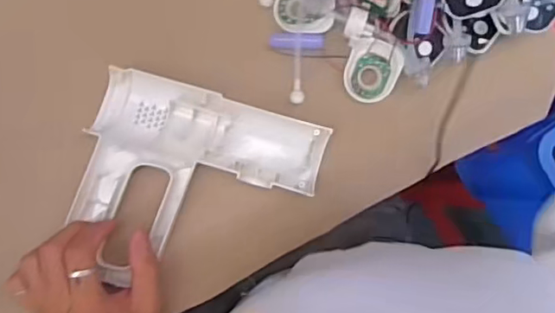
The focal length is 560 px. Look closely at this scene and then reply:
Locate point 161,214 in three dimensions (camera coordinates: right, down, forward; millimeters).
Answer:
(-101, 51, 487)

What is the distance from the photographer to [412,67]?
0.517 metres

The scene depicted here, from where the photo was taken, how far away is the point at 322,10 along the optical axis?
0.511 meters

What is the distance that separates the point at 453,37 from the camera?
52.0 centimetres

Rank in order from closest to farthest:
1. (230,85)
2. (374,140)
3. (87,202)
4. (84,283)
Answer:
(84,283)
(87,202)
(374,140)
(230,85)

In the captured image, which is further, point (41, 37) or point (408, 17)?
point (408, 17)

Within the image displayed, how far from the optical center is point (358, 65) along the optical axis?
1.709 ft

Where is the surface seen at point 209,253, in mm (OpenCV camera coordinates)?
(-65, 93, 535)

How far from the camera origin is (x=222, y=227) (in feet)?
1.757

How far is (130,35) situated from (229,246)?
22.2 centimetres

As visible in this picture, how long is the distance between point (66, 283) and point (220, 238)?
0.152m

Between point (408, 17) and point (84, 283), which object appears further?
point (408, 17)

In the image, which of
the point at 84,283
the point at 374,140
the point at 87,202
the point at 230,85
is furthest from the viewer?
the point at 230,85

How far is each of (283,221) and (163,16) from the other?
233 millimetres

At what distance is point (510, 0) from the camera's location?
0.482 metres

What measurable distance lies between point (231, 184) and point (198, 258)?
77 millimetres

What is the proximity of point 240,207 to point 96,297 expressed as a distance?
0.528 ft

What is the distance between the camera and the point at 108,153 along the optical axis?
0.493 m

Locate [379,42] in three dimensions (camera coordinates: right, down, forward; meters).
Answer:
(0.093, -0.104, 0.513)

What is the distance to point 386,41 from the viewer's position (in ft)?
1.679

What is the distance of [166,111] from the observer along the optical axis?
0.526m

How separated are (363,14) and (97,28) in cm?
23.8

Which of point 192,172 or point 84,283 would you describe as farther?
point 192,172
